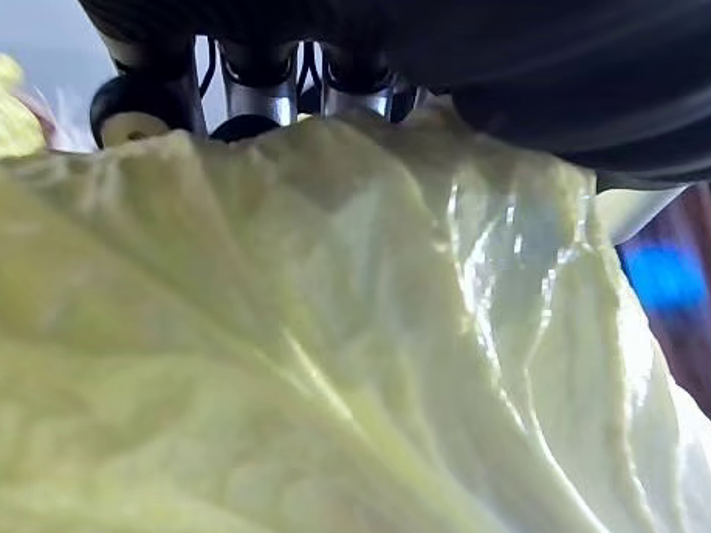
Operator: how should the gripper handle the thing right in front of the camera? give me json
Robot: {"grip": "light", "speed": "slow", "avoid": "squeezing or tugging hard, it could tear"}
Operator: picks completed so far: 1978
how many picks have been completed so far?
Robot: 1978 picks
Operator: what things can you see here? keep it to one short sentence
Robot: a big pale green leaf, black and silver gripper parts, and a blurry blue spot off to the right.
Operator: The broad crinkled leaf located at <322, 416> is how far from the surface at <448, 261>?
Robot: 2.7 cm.
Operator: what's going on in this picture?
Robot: it's a close-up of a shiny, pale yellow-green leaf filling most of the view, with dark robot gripper parts along the top.
